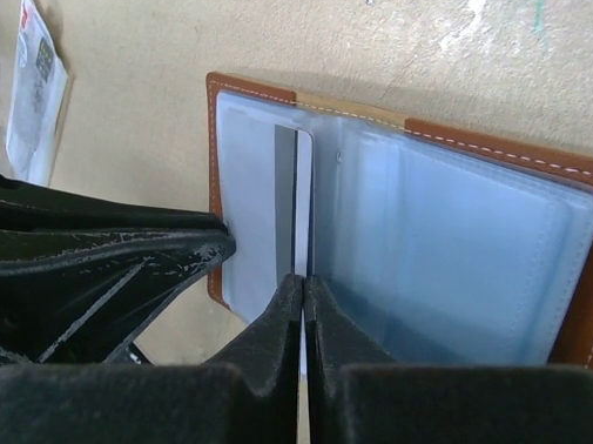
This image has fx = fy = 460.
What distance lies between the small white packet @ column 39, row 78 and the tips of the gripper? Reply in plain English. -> The Euclidean distance from the gripper fingertips to the small white packet @ column 39, row 78 is 27.9 centimeters.
